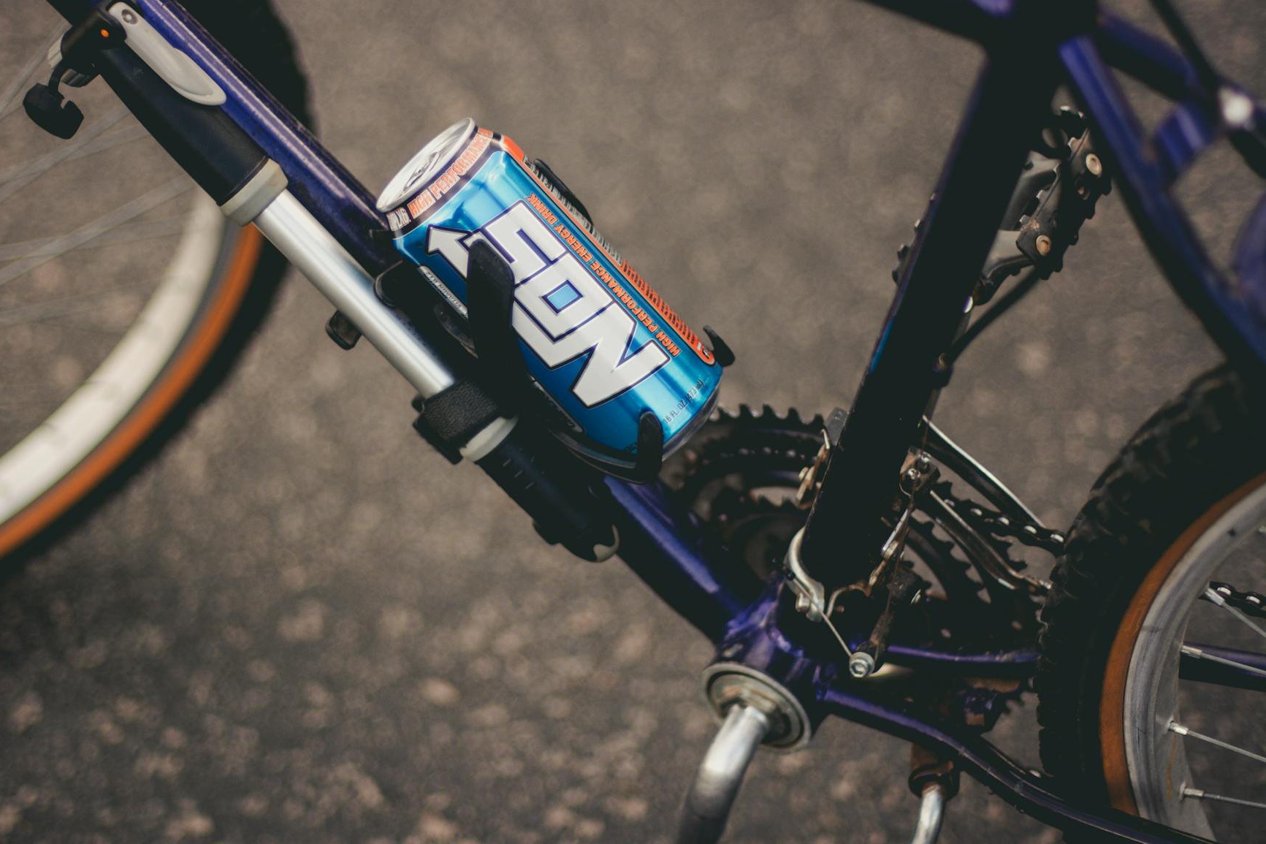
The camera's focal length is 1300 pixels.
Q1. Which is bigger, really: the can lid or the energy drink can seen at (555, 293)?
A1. energy drink can

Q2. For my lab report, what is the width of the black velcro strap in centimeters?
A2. 2.4

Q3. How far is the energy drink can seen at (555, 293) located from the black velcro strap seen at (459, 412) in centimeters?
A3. 6.7

